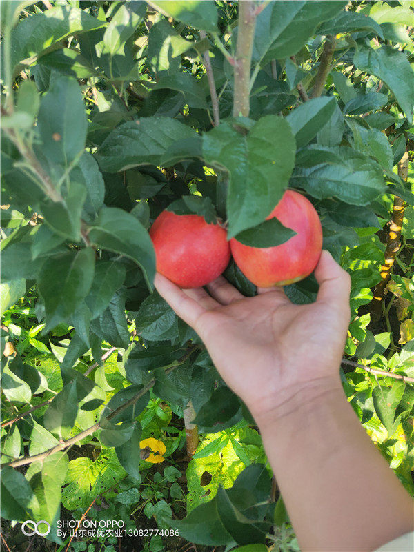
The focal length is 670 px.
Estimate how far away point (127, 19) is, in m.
0.566
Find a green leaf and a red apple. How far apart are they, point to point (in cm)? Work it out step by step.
Green leaf: at (252, 168), depth ≈ 46.0 cm
Red apple: at (287, 252), depth ≈ 55.0 cm
Gap in the image plane ≈ 6.5 cm
Depth gap = 55.0 - 46.0 = 9.0 cm
Total distance = sqrt(gap in the image plane^2 + depth gap^2) = sqrt(6.5^2 + 9.0^2) = 11.1 cm
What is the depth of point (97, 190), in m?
0.523
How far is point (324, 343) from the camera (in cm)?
59.7
